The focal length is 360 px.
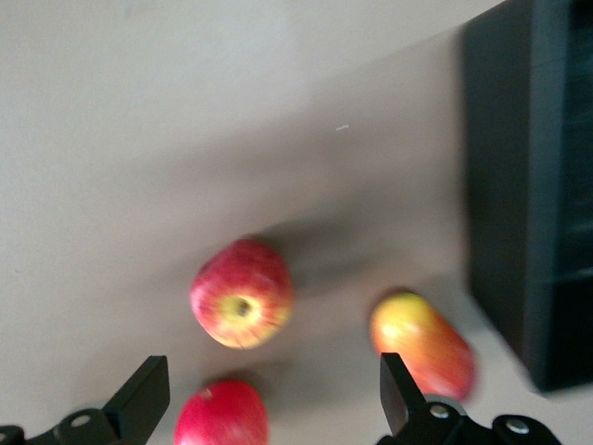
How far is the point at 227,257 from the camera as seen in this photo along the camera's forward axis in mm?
253

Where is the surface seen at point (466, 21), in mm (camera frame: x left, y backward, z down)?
(-112, -238, -137)

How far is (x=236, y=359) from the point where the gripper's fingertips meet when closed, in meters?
0.18

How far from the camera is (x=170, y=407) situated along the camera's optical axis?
34.5 cm

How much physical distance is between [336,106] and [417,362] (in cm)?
20.4

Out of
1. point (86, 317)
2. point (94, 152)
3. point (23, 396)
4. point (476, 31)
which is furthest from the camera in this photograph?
point (23, 396)

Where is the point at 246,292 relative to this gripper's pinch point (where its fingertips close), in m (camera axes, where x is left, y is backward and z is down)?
(0.024, -0.071, -0.019)

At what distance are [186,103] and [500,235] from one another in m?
0.23

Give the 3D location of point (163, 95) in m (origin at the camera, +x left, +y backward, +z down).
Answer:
(0.092, -0.242, -0.089)

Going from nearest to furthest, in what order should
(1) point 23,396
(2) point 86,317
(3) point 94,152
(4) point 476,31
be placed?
(4) point 476,31, (3) point 94,152, (2) point 86,317, (1) point 23,396

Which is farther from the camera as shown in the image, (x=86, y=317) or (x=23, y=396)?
(x=23, y=396)

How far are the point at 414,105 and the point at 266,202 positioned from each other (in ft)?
0.42

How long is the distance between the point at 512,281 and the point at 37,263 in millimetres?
346

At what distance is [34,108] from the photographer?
23.9cm

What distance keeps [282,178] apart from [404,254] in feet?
0.40

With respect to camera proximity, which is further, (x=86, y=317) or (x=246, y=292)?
(x=86, y=317)

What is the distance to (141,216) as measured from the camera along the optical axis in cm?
27.2

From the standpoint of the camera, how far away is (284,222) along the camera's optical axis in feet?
0.93

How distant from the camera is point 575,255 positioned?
0.31 metres

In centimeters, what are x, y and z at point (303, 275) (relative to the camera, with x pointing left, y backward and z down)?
(-0.3, -30.2, 4.1)

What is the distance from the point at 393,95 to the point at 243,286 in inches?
6.62

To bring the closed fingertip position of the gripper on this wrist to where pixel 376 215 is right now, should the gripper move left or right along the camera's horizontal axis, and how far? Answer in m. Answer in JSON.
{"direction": "right", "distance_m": 0.072}

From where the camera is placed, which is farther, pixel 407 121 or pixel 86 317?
pixel 86 317

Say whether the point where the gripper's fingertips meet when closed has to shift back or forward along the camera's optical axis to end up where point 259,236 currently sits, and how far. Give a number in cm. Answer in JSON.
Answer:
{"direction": "forward", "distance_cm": 12.2}

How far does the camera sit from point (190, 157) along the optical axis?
0.848 feet

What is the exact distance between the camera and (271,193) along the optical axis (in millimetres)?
273

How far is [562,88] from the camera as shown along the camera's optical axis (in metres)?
0.26
